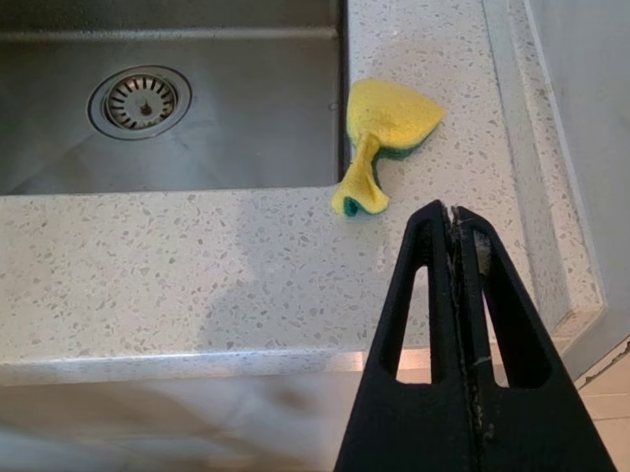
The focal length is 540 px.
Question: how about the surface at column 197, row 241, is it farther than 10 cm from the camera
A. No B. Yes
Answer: B

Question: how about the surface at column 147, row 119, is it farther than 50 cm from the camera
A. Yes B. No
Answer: A

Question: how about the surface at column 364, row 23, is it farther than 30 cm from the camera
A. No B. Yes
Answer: B

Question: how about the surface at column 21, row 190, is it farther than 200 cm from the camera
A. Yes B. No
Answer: B

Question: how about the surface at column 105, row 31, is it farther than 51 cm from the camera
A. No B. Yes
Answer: B

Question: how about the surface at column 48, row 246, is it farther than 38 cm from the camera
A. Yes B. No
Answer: B

